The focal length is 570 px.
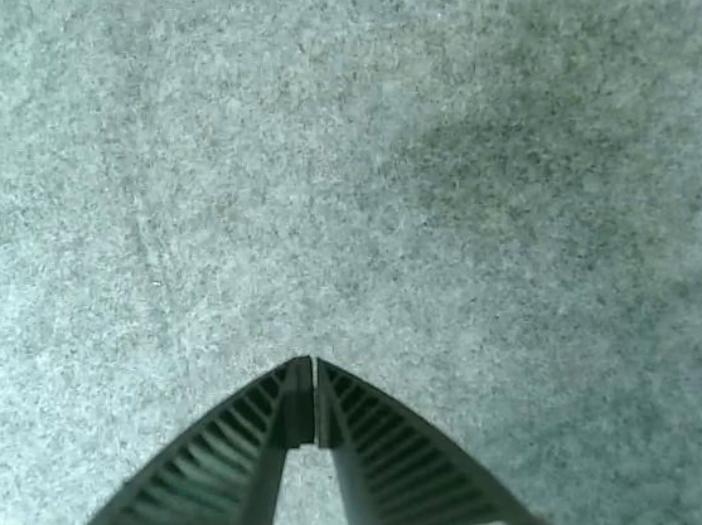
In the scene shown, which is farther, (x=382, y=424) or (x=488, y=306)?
(x=488, y=306)

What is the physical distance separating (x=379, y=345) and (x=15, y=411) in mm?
171

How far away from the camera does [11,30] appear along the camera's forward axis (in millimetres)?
256

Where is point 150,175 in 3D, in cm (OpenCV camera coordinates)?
(-8.7, -3.8, 24.7)

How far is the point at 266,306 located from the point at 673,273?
160 millimetres

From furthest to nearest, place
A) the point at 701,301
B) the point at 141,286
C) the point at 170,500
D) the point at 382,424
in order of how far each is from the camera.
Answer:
the point at 141,286, the point at 701,301, the point at 382,424, the point at 170,500

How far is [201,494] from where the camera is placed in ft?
0.285

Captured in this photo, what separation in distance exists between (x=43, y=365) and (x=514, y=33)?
0.806ft

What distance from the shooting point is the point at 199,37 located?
0.243 m

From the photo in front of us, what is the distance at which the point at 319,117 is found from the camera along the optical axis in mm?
236

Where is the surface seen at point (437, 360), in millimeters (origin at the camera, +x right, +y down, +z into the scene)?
(35, 40, 230)

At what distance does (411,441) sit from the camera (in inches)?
3.98

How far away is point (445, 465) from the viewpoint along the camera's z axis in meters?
0.094

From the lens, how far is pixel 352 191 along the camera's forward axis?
0.235m

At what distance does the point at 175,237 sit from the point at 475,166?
12.9cm

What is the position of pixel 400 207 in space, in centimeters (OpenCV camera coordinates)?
(2.0, -2.3, 23.2)

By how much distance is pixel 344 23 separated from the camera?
9.22 inches

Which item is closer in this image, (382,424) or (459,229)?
(382,424)

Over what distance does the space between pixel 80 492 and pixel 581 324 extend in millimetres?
229

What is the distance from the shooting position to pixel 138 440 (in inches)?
9.81

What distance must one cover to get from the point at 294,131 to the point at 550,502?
0.594 ft

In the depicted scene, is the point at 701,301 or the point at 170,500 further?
the point at 701,301

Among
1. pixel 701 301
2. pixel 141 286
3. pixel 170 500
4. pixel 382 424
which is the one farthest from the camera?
pixel 141 286
